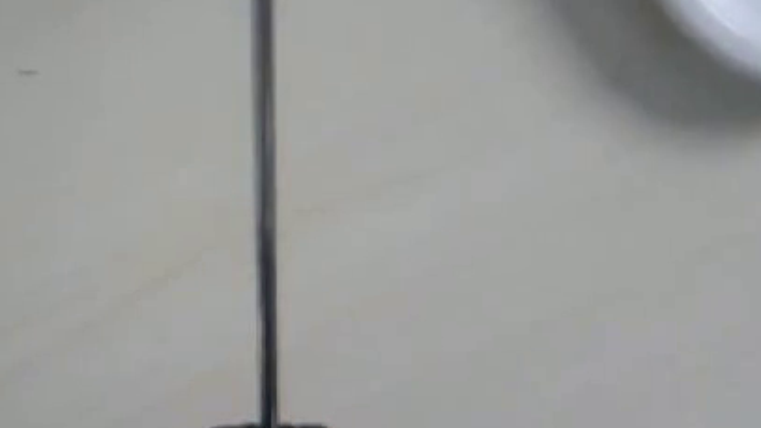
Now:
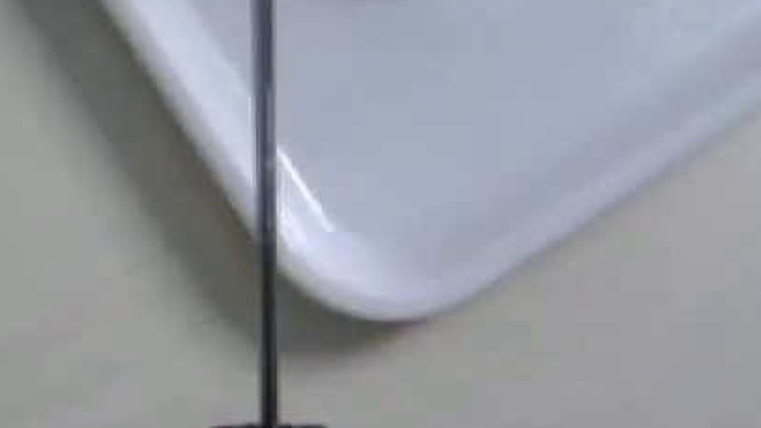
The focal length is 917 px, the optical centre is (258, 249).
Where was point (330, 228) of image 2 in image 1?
out of view
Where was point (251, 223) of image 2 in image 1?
out of view
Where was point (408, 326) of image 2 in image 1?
out of view
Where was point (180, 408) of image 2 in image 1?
[564, 185]
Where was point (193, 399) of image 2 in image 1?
[578, 175]
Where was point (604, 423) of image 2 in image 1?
out of view
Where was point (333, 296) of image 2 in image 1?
[755, 59]
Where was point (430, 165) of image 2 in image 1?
out of view
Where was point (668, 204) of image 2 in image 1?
out of view
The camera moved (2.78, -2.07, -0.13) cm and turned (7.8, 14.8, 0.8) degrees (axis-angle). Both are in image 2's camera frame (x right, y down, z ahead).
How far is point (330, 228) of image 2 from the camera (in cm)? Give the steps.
In image 1: out of view, so can't triangulate
Estimated depth ≈ 20.0 cm
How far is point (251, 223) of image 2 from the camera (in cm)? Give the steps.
In image 1: out of view, so can't triangulate
Estimated depth ≈ 19.7 cm
